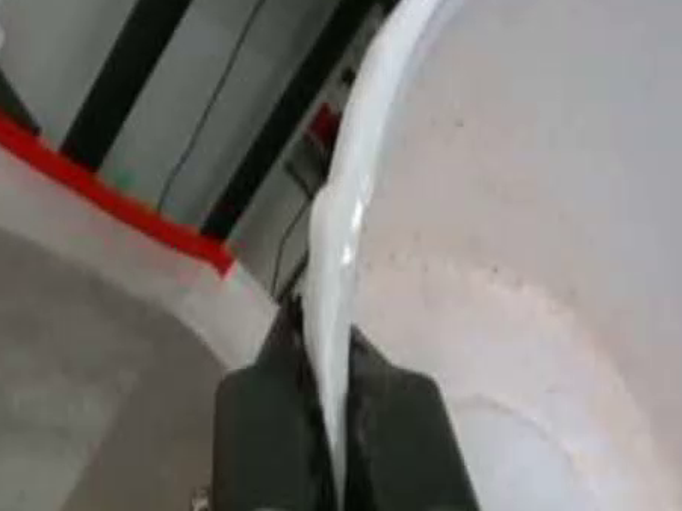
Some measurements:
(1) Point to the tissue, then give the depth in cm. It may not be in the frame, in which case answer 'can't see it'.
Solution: can't see it
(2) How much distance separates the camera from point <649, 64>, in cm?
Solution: 18.0
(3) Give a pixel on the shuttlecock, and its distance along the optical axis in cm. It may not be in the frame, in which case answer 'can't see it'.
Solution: can't see it
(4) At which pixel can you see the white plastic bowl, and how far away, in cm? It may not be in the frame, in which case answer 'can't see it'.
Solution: <670, 312>, 20.6 centimeters
